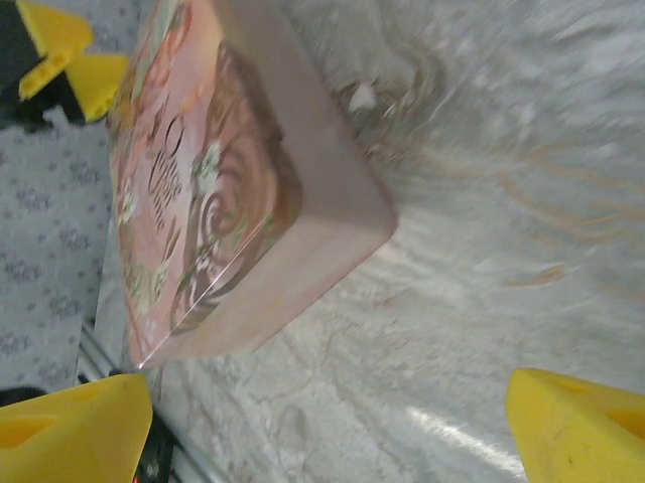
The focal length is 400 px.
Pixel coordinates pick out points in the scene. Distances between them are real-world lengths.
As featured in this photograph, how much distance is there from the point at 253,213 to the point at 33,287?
25.19 inches

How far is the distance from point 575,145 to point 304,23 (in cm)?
22.2

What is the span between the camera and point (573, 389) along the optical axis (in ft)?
0.257

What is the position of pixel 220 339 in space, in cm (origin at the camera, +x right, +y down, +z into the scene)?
(-6.6, 6.2, 24.8)

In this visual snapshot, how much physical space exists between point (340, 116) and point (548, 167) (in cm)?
13.6

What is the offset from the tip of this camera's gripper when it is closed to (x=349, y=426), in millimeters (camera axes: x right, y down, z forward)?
(13, 71, 131)

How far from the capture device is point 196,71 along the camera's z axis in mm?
212

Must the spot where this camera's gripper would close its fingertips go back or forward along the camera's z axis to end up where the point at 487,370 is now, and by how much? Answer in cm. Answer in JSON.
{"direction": "forward", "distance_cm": 7.8}

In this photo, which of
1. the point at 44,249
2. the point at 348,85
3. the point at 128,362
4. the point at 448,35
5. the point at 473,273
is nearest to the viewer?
the point at 473,273

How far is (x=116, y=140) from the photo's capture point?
32.4 centimetres

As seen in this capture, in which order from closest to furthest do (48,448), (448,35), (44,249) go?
(48,448) < (448,35) < (44,249)

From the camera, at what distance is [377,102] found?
23.5 centimetres

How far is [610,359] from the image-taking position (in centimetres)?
13.9

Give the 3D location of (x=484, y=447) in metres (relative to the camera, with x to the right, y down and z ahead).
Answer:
(0.069, 0.089, 0.168)

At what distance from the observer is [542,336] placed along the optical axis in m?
0.156

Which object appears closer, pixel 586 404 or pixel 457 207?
pixel 586 404

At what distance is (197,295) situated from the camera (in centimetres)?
19.1

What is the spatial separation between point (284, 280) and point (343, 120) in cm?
11.6

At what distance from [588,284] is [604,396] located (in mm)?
87

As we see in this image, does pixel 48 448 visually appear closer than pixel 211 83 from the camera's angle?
Yes

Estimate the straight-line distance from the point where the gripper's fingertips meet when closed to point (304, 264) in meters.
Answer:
0.108

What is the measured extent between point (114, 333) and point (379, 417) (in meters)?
0.471

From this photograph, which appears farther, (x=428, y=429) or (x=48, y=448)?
(x=428, y=429)

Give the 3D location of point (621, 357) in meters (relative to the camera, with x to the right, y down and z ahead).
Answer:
(0.104, 0.041, 0.137)

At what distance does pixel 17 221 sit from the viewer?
0.599 metres

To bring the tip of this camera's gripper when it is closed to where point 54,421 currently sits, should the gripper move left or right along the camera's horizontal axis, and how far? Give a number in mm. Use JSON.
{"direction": "left", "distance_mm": 49}

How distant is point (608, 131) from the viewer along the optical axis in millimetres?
148
